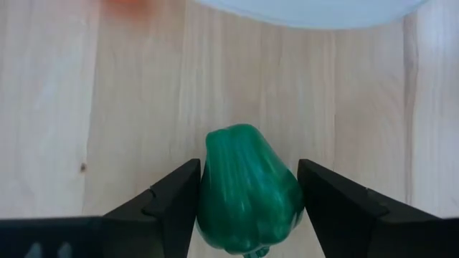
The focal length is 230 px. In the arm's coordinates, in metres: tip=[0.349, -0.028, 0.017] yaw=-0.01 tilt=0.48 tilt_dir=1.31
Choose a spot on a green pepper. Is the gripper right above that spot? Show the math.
Green pepper: pixel (251, 208)
Where the gripper would land: (252, 171)
Offset right in the image ≈ -0.005 m
Offset up in the image ≈ -0.012 m
Image right, in the arm's axes = (cos(yaw), sin(yaw)) = (cos(-0.01), sin(-0.01)) = (1.000, -0.010)
Image up, in the arm's axes = (-sin(yaw), cos(yaw)) = (0.010, 1.000)
Move = offset right × image right + offset up × image up = -0.005 × (1.000, -0.010) + (-0.012) × (0.010, 1.000) = (-0.005, -0.012) m
Target = tip + move = (0.349, -0.028) + (-0.005, -0.012) = (0.344, -0.040) m
Distance to move = √((-0.005)² + (-0.012)²) = 0.013 m
Lined up (within 0.02 m)? 0.013 < 0.02, so yes
